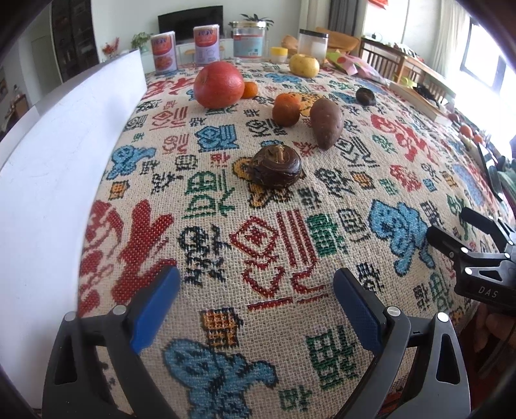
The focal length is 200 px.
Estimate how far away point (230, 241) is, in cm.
12.7
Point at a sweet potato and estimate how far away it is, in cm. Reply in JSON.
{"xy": [326, 122], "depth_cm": 17.3}
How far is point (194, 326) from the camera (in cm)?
9.5
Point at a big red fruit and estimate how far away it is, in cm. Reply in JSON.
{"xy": [219, 84], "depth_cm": 19.1}
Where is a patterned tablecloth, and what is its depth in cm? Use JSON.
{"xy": [258, 245], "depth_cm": 12.6}
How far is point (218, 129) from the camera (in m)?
0.20
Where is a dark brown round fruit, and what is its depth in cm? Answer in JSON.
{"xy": [276, 166], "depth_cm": 13.8}
